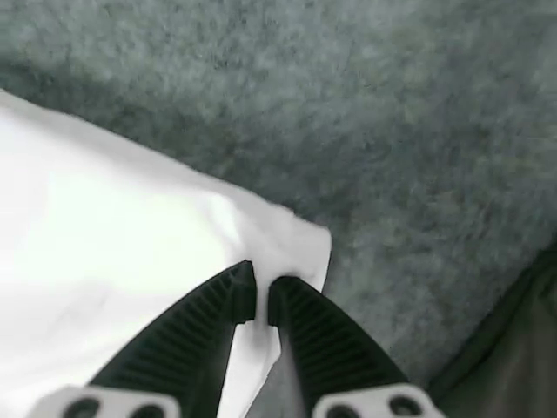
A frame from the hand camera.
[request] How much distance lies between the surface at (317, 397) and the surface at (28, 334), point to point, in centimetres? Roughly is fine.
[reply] I'd say 14 centimetres.
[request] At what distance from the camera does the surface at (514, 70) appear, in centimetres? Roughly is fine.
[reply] The camera is 18 centimetres from the surface at (514, 70).
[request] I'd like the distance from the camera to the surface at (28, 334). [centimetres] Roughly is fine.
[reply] The depth is 16 centimetres.
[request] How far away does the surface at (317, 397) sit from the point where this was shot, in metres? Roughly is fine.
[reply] Its depth is about 0.08 metres.
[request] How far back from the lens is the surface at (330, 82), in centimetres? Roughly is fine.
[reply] 17 centimetres.
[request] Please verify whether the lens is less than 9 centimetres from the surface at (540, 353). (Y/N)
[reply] N
